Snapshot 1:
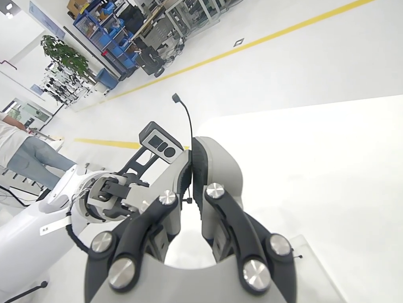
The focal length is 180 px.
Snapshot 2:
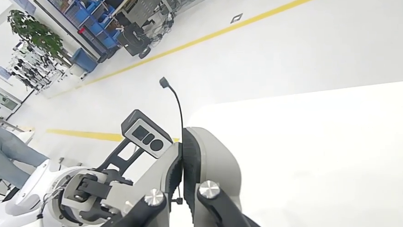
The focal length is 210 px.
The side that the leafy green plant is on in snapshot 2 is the left.
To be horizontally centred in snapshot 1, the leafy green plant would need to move right.
